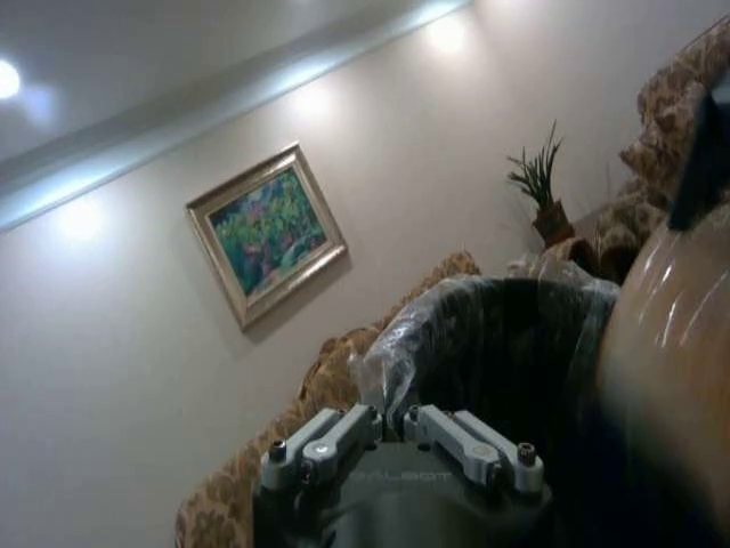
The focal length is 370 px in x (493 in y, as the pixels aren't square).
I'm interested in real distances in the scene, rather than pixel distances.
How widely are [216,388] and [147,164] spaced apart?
108.8 cm

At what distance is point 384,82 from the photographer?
3.02m

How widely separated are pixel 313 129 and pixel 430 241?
3.486 feet

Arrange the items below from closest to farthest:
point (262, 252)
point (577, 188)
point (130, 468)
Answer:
point (130, 468), point (262, 252), point (577, 188)

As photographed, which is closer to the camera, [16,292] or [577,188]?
[16,292]

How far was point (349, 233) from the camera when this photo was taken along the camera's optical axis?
101.96 inches

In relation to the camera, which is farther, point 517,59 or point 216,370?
point 517,59

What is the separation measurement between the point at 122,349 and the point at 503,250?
2688 mm

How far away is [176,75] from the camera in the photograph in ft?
7.29

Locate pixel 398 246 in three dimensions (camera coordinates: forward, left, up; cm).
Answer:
(270.8, -21.4, 16.9)

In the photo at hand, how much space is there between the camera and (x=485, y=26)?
11.970 ft

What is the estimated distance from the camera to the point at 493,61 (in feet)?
11.69

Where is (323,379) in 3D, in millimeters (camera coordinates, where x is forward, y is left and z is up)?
(2038, 252, -422)

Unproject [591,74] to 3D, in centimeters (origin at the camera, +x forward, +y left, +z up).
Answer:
(402.4, -242.6, 165.3)

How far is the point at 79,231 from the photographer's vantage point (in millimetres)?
2005

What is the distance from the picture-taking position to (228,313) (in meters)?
2.19

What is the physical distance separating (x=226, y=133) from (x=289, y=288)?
88.4cm

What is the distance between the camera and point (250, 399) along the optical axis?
2115 mm

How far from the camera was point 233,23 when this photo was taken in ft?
7.29

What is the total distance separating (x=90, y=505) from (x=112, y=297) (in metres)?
0.77

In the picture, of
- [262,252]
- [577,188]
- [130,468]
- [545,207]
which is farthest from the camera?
[577,188]

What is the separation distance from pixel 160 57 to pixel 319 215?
112.6 cm
